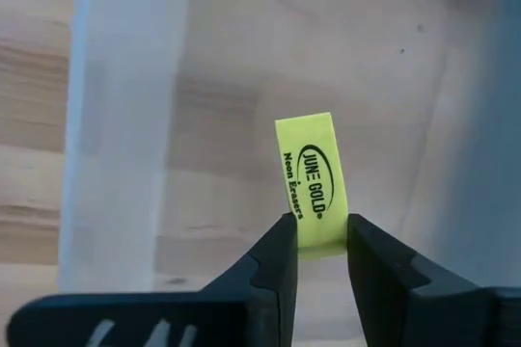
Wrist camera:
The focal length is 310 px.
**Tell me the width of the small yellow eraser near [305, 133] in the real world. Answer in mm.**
18 mm

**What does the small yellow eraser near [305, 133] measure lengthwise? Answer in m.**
0.05 m

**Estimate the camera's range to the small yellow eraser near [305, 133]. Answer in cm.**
10 cm

